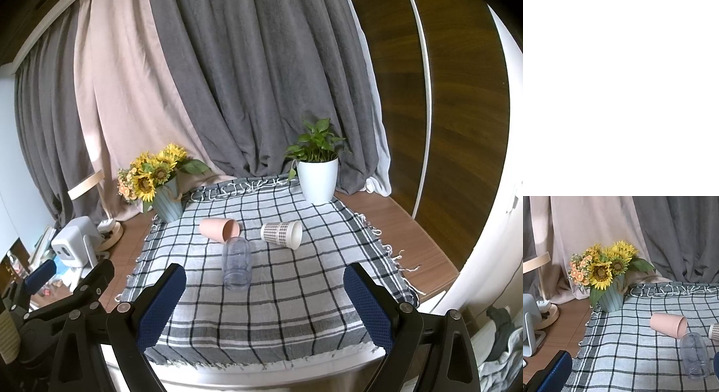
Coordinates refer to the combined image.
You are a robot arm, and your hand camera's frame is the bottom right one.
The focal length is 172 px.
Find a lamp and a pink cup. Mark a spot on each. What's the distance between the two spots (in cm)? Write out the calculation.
Lamp: pixel (531, 264), depth ≈ 51.8 cm
Pink cup: pixel (668, 324), depth ≈ 51.8 cm
Gap across the image ≈ 52.5 cm
Depth gap = 51.8 − 51.8 = 0.0 cm
Distance = √(gap across the image² + depth gap²) = √(52.5² + 0.0²) = 52.5 cm
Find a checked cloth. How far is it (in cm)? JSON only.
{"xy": [633, 381], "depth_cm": 40.4}
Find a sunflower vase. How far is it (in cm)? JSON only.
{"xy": [611, 297], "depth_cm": 67.0}
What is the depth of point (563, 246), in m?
0.678
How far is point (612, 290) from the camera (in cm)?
65.0
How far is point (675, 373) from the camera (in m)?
0.417
